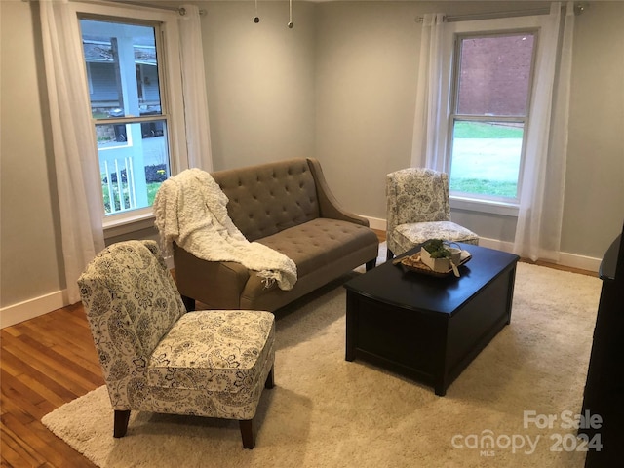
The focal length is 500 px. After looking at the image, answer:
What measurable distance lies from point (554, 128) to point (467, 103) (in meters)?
0.85

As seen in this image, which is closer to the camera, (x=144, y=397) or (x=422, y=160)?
(x=144, y=397)

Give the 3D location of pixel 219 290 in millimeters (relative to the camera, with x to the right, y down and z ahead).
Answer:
(-552, 336, 3010)

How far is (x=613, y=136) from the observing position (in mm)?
3982

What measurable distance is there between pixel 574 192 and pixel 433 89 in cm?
154

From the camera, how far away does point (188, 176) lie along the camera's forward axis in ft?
10.6

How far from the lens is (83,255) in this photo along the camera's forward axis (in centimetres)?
364

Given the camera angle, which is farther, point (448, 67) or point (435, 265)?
point (448, 67)

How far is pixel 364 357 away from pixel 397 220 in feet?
5.12

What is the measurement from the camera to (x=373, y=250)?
13.1ft

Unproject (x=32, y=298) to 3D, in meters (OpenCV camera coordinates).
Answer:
(-1.94, 0.45, 3.49)

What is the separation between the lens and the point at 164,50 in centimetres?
412

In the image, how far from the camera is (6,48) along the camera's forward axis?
3.10m

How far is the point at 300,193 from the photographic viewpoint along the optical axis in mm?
4090

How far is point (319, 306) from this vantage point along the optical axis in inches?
141

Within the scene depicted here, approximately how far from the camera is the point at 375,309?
2705 mm

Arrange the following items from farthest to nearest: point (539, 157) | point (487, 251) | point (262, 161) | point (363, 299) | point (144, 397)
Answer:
1. point (262, 161)
2. point (539, 157)
3. point (487, 251)
4. point (363, 299)
5. point (144, 397)

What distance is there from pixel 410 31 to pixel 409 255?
8.71 ft

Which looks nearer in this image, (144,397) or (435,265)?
(144,397)

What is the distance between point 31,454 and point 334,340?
1.68 metres

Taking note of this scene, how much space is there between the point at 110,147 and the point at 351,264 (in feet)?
6.89

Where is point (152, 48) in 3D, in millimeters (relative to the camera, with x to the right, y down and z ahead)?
(-1301, -1516, 4098)

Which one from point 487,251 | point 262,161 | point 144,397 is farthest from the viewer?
point 262,161
